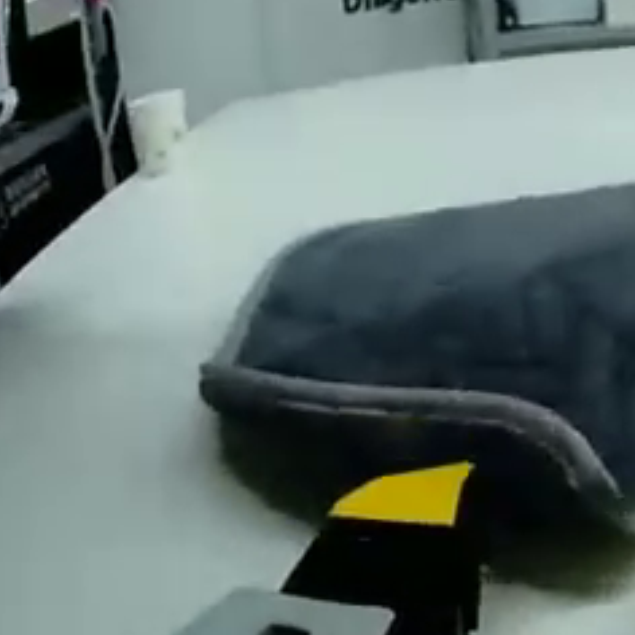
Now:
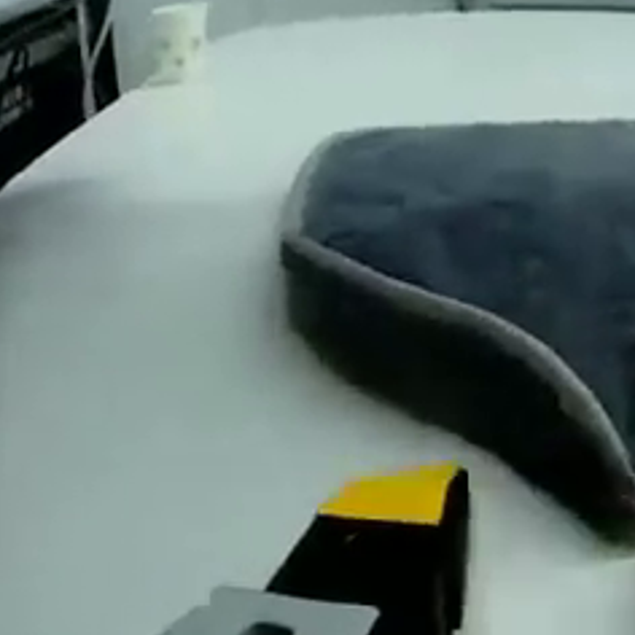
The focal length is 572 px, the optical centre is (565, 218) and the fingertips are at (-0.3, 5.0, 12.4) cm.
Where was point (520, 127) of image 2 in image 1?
[487, 208]
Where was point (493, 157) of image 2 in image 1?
[458, 241]
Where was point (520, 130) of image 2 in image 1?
[487, 210]
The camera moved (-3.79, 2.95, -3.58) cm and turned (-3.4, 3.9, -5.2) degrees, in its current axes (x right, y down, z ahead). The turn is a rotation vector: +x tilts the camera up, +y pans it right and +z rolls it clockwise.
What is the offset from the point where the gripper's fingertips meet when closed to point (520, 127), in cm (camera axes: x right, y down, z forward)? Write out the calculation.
Same point in image 1: (487, 208)
Lens distortion: small
With the camera's turn undone = (487, 208) rotated by (3.4, -3.9, 5.2) degrees = (449, 165)
Disparity in x = 449 - 520 = -71 px
Pixels from centre = 449 - 565 = -116 px
Depth = (focal length * move right - pixels from centre * move ahead) / disparity = (572 * (-3.79) - (-116) * (-3.58)) / (-71) = (-2167.88 - 415.28) / (-71) = -2583.16 / (-71) = 36.4 cm
Right of the camera = (x - centre x) * depth / focal length = (520 - 565) * 36.4 / 572 = -2.9 cm
Down from the camera = (y - centre y) * depth / focal length = (127 - 218) * 36.4 / 572 = -5.8 cm
Offset = (right, down, depth) - fingertips = (-2.9, -5.8, 36.4) - (-0.3, 5.0, 12.4) = (-2.6, -10.8, 24.0) cm
Between the fingers? no
